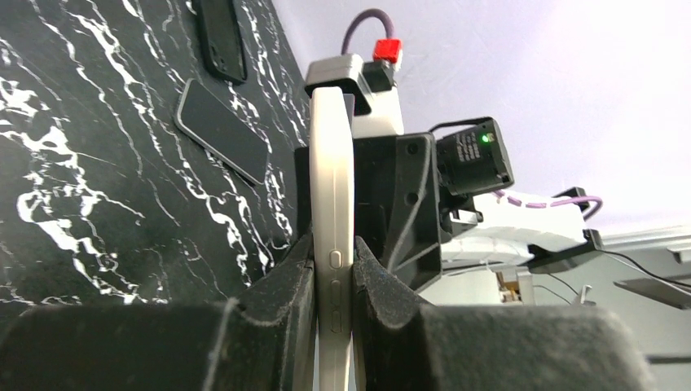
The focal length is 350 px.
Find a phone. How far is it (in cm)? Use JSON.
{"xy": [207, 121], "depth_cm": 41.1}
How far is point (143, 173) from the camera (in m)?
0.323
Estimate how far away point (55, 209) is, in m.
0.251
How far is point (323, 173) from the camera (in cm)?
9.5
